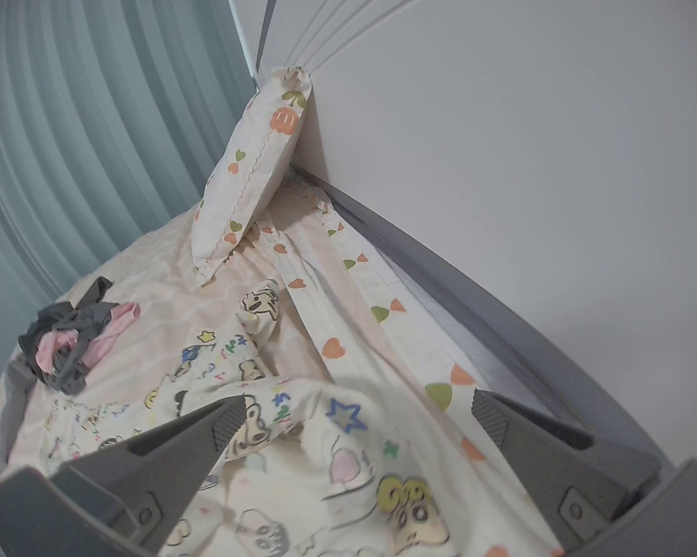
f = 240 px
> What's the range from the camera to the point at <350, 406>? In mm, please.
127 millimetres.
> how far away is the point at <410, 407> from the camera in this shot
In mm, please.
151 millimetres.
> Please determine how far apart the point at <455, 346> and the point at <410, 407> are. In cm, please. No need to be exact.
7 centimetres.
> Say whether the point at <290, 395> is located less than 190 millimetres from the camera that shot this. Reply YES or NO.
YES.
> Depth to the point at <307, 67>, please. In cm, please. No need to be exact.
30 centimetres.
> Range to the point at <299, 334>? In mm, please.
233 millimetres.
